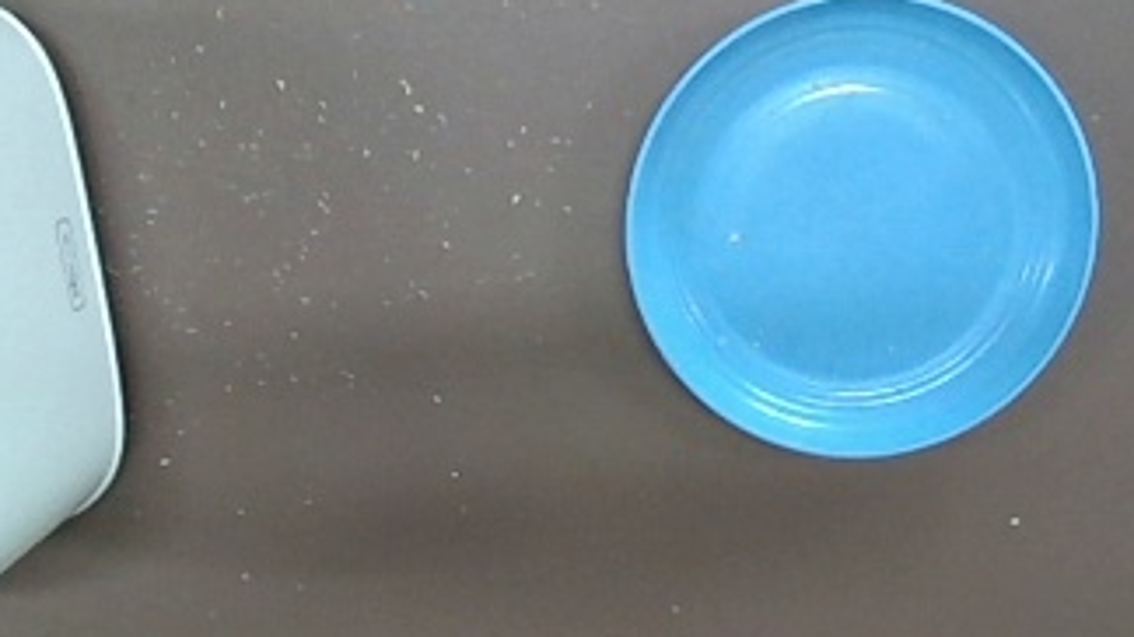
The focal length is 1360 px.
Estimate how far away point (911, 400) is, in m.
0.594
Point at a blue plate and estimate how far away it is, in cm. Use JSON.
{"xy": [866, 176], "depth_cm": 58.1}
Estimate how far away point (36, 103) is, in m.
0.543
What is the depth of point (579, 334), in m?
0.601
